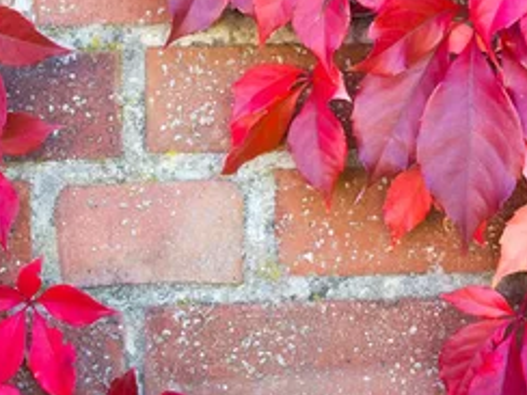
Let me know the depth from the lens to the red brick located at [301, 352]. The camera is 46.2 inches from the red brick located at [301, 352].
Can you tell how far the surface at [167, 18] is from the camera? The camera is 46.3 inches from the surface at [167, 18].
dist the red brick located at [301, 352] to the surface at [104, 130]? About 7.2 inches.
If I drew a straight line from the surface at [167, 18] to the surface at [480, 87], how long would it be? Looks like 8.1 inches.
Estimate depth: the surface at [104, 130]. Approximately 46.3 inches.
